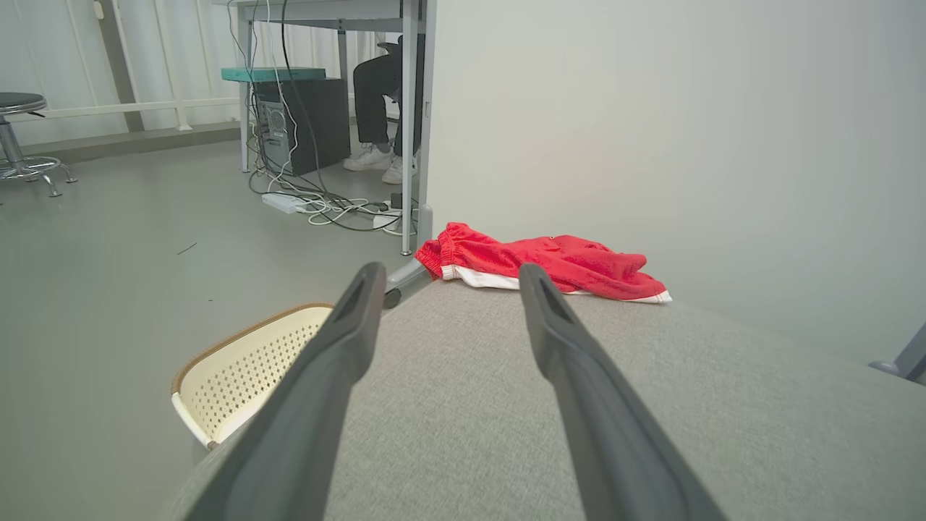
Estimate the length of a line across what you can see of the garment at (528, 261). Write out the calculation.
True size ≈ 31.6 cm
Edges: (419, 249), (649, 275)
Size in pixels = √((649 − 419)² + (275 − 249)²) = 231 px
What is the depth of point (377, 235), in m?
1.374
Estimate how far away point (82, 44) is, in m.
1.847
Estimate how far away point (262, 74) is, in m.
1.520
